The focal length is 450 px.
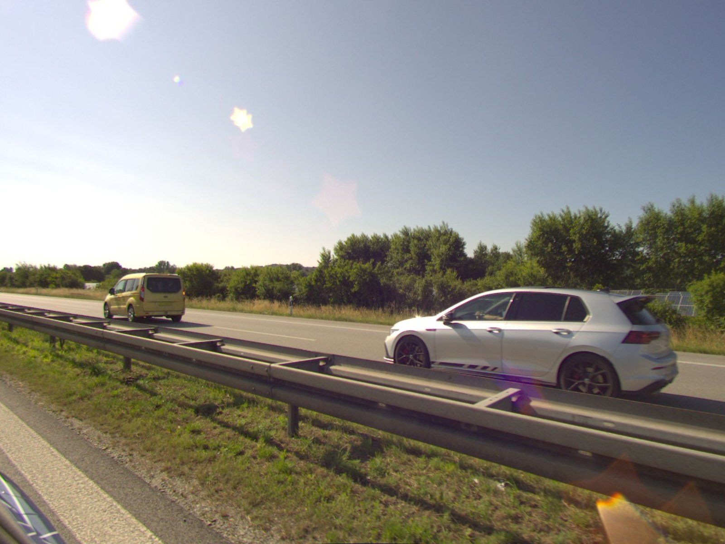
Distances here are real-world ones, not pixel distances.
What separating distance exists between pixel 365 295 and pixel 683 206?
55.3 metres

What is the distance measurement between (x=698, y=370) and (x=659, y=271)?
70.3m

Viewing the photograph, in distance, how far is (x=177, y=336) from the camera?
42.0 ft

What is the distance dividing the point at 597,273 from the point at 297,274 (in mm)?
50804

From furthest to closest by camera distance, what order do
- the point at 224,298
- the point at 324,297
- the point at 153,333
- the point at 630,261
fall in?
the point at 630,261 > the point at 324,297 > the point at 224,298 > the point at 153,333

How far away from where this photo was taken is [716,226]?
57.6 m

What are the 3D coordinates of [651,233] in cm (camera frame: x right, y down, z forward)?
(4084, -533, 6334)

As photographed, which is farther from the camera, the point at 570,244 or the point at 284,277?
the point at 570,244

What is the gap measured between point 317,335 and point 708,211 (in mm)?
65097

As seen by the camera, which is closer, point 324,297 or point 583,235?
point 324,297

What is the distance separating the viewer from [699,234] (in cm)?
6004

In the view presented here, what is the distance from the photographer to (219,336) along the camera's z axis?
13.2 m

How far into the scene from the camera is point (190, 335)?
1351 cm

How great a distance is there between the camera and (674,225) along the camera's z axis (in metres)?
61.4

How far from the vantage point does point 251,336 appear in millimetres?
13317

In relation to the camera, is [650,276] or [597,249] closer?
[650,276]

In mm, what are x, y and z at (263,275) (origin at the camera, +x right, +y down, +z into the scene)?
(-9211, 300, 41802)

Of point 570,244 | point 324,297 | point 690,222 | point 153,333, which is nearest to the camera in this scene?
point 153,333

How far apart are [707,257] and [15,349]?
71.0m

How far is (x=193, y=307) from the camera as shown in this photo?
14.4 metres

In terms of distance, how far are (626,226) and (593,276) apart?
9403 millimetres

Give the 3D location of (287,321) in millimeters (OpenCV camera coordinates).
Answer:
(-3454, 2194, 20821)

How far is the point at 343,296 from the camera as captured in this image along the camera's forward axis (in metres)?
34.2
